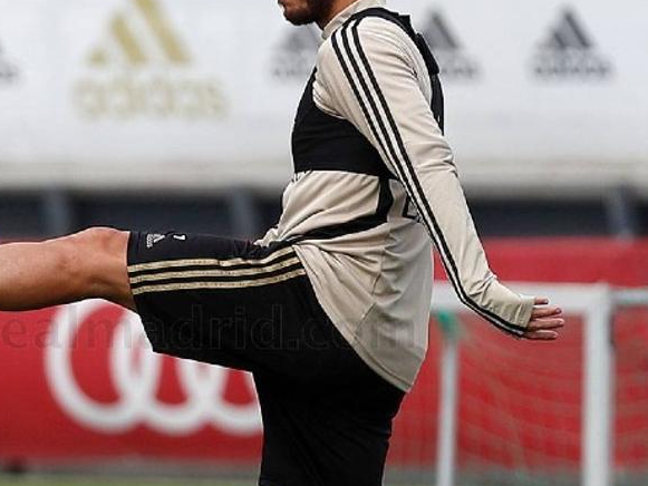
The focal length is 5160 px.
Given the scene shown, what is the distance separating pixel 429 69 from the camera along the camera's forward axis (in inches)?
474

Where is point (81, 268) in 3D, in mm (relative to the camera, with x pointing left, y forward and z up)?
(539, 11490, -56)

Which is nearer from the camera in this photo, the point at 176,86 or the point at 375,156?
the point at 375,156

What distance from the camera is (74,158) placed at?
38992mm

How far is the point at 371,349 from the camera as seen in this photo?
1191 centimetres

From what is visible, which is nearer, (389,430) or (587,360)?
(389,430)

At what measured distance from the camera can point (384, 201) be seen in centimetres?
1190

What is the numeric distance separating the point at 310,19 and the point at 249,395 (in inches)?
967

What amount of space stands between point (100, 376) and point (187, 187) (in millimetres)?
2432

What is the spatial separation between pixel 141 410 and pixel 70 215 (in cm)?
312

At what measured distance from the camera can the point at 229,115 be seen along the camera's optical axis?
1520 inches

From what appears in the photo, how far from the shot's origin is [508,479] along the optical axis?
1363 inches

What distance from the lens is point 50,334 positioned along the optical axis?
122 feet

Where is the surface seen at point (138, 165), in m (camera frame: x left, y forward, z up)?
(1.40, 38.91, 0.58)

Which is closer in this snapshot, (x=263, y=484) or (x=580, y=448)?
(x=263, y=484)

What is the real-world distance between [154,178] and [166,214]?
1039 millimetres

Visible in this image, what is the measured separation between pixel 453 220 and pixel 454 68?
26664 millimetres

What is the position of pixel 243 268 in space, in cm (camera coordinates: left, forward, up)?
(18, 1180, -6)

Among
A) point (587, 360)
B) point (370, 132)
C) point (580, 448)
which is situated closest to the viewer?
point (370, 132)

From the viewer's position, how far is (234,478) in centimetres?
3803

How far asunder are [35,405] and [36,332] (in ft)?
2.03

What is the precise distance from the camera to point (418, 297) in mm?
12136

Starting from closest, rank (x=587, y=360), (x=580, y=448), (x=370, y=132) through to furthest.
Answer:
(x=370, y=132), (x=587, y=360), (x=580, y=448)
